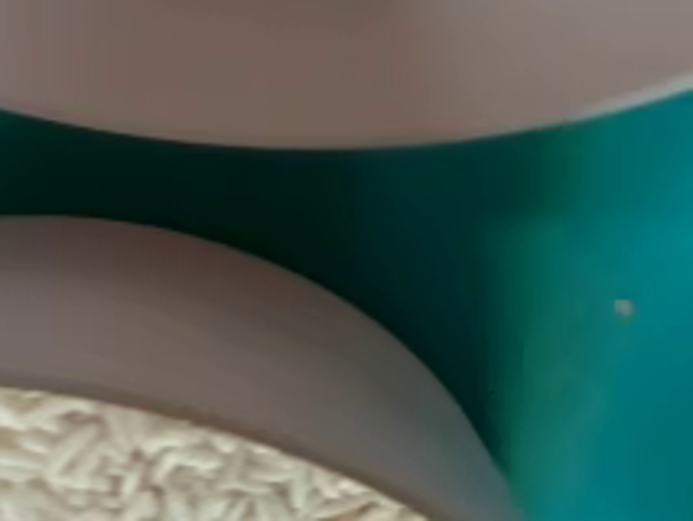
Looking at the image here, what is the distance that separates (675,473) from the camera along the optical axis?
134 mm

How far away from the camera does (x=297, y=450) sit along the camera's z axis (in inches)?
3.82

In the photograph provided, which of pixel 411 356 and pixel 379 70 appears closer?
pixel 379 70

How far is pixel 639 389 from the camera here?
0.128 meters

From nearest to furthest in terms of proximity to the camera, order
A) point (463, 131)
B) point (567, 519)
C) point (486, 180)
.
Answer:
point (463, 131) < point (486, 180) < point (567, 519)

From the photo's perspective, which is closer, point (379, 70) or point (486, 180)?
point (379, 70)

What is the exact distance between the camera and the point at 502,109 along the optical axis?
9.1cm

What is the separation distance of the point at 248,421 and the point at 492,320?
38 millimetres

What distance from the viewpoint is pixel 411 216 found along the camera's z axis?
0.388 feet

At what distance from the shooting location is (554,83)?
0.091 m

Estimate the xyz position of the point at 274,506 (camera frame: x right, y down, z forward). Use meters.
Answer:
(-0.007, 0.027, 0.118)

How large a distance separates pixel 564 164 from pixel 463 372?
0.029m

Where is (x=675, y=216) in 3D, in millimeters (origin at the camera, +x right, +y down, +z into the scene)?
(38, -5, 117)

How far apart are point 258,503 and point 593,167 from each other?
0.052 m

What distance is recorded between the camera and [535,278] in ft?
0.398

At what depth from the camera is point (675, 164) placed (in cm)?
11.4

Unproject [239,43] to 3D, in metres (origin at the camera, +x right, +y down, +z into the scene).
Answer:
(-0.009, -0.019, 0.096)

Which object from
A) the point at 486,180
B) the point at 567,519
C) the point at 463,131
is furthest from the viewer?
the point at 567,519

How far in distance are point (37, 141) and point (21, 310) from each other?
2.2cm

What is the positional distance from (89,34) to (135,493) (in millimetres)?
50

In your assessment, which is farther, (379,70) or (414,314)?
(414,314)

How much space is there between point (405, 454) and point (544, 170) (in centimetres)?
3.5

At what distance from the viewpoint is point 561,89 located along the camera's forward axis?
91 mm
